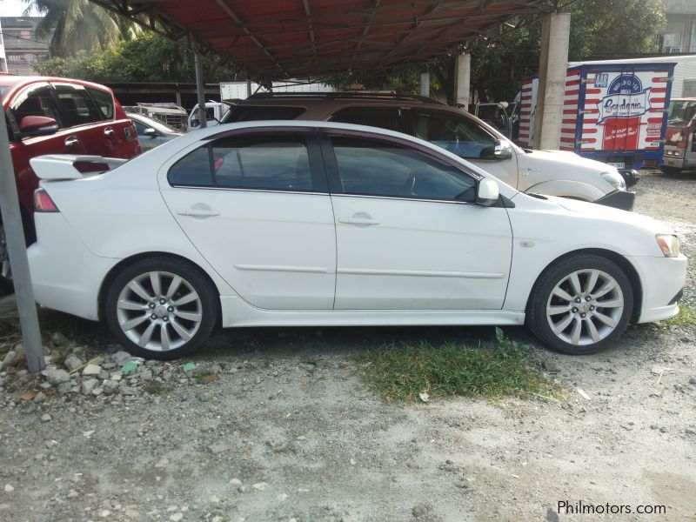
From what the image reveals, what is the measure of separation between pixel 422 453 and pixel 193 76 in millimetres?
32249

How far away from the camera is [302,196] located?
3.92 m

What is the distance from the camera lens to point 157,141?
1259cm

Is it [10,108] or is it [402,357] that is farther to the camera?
[10,108]

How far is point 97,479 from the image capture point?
2.76 m

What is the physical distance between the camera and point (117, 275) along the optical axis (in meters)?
3.88

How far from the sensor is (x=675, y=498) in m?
2.72

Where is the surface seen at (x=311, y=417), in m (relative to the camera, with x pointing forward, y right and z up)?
(3.33, -0.21, -0.89)

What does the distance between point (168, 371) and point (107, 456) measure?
924 mm

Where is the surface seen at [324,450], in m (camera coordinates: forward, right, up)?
(3.02, -0.12, -0.98)

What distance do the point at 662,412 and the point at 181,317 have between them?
10.1 ft

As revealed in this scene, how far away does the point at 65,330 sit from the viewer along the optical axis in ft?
14.3

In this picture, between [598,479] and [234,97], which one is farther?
[234,97]

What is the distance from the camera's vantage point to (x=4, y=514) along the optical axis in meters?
2.52

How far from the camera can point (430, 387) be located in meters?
3.64

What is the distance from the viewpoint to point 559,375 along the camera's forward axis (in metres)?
3.90

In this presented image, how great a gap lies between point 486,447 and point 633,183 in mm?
7309

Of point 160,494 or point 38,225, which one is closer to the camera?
point 160,494

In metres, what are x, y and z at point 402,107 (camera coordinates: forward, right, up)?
(6.73, 0.63, 1.77)

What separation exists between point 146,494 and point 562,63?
31.4 ft

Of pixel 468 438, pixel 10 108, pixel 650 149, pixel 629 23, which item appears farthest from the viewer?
pixel 629 23

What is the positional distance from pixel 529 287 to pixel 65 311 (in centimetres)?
318

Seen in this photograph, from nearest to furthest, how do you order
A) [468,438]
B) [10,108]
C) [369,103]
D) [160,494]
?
1. [160,494]
2. [468,438]
3. [10,108]
4. [369,103]
